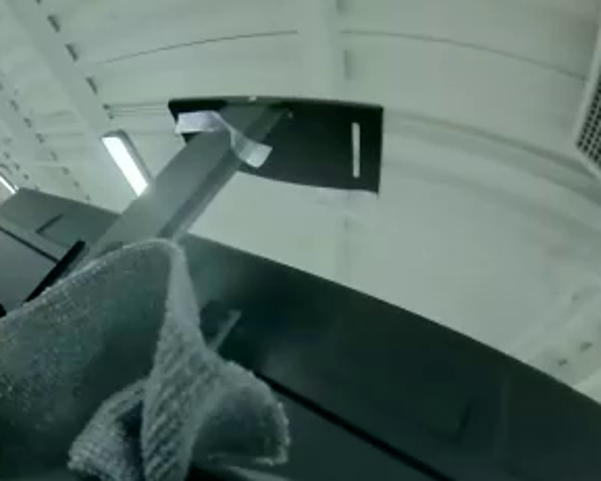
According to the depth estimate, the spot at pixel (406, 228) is 185.3 cm from the camera.
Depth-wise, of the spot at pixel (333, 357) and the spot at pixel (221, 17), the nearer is the spot at pixel (333, 357).
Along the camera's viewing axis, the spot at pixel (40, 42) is 144.2 cm out.
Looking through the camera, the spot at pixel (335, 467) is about 19.4 cm away.
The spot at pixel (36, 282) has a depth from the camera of 31.0 cm.
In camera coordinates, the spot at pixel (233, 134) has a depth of 28.4 cm.
